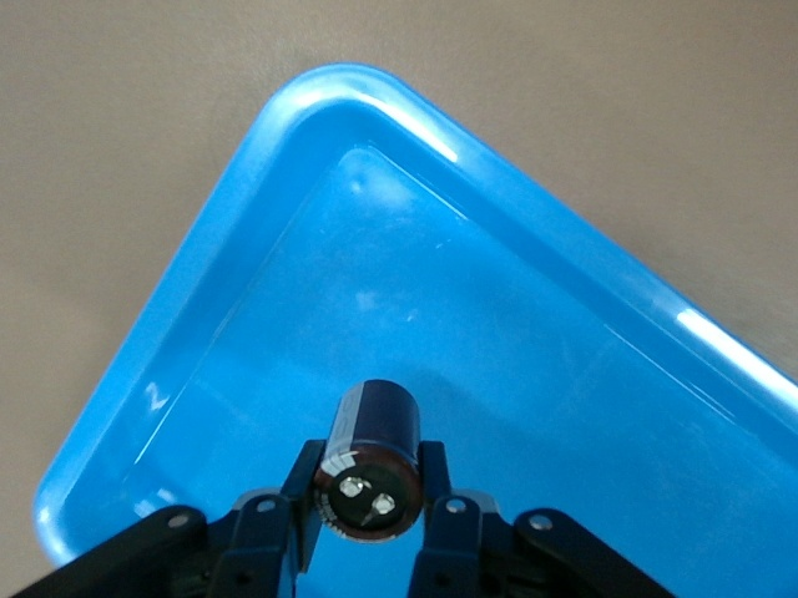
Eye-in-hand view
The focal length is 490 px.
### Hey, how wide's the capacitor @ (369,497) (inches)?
1.1

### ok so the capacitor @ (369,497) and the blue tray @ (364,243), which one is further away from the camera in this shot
blue tray

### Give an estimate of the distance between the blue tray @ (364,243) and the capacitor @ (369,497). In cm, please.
10.6

